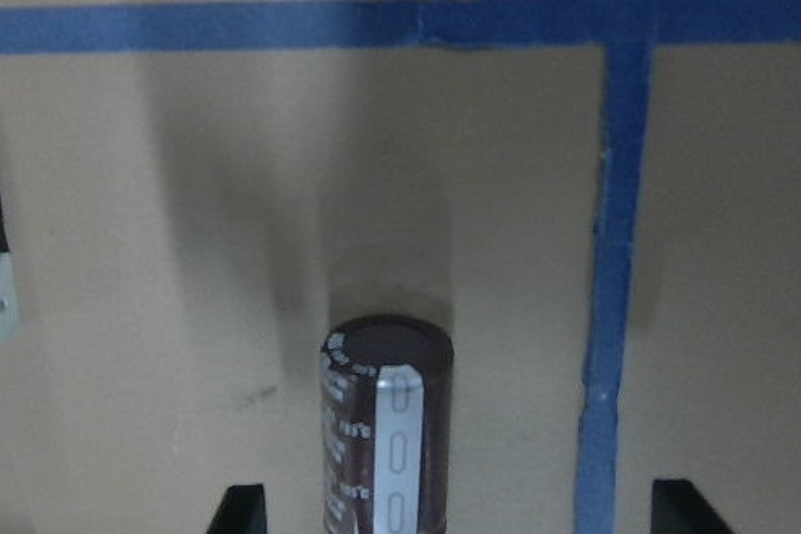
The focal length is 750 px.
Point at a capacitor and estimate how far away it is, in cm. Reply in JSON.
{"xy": [385, 364], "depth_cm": 15.6}
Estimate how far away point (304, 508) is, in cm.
20.1
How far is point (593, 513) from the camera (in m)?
0.194
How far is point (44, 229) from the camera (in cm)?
17.6
